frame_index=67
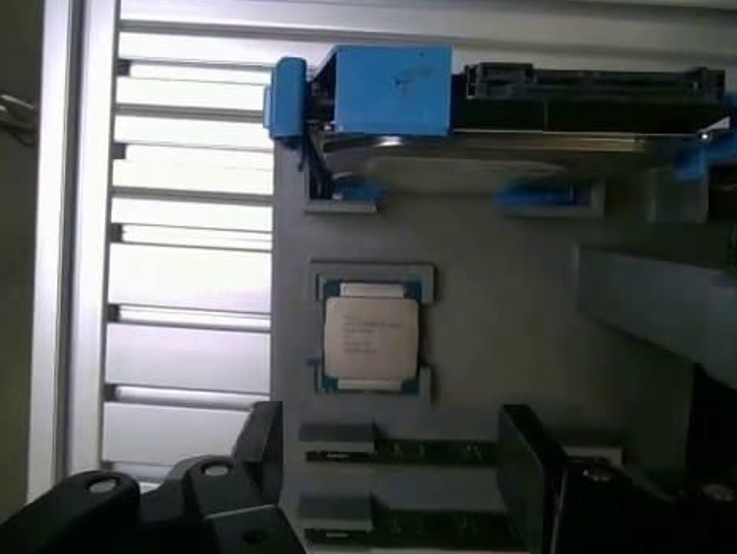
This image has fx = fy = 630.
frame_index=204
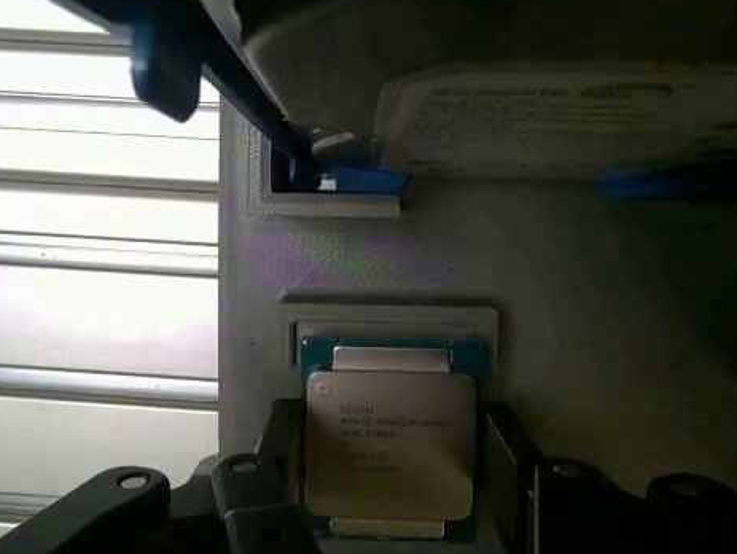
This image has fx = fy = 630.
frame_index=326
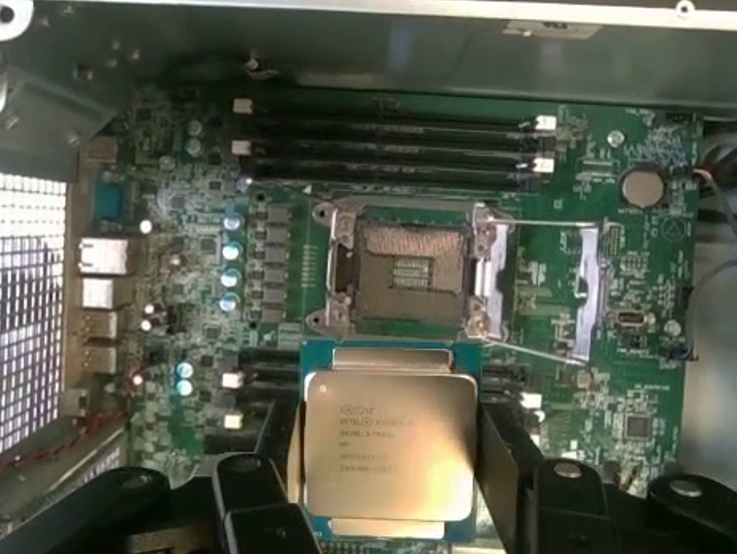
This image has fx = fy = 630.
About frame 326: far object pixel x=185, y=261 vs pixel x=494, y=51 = pixel x=185, y=261
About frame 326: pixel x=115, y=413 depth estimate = 32.6 centimetres
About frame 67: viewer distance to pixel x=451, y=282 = 29.8 centimetres
